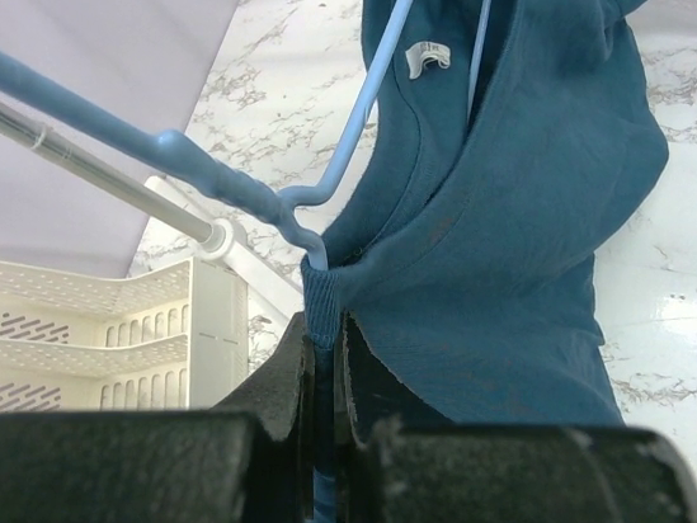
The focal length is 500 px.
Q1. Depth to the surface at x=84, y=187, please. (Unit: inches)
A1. 25.0 inches

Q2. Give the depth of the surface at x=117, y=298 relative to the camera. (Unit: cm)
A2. 61.8 centimetres

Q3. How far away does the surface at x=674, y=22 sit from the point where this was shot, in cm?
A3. 44.1 centimetres

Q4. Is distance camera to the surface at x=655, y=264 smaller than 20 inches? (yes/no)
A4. yes

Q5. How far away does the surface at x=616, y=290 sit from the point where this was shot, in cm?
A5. 40.3 centimetres

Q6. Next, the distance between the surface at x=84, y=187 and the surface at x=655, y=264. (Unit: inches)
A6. 25.2 inches

